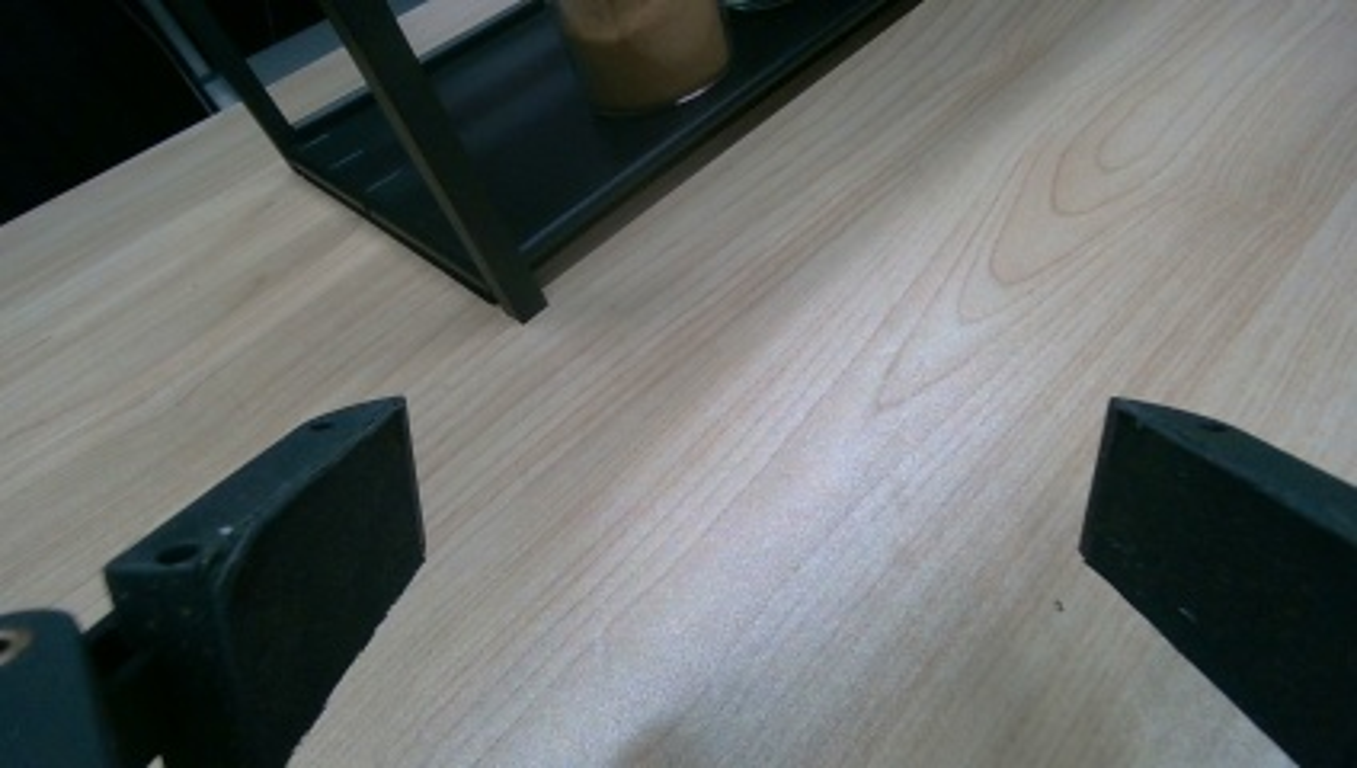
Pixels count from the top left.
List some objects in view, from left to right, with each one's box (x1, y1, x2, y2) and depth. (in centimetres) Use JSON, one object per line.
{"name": "black metal rack", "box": [173, 0, 919, 320], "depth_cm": 23.9}
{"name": "glass jar with brown powder", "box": [554, 0, 730, 115], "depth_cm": 22.0}

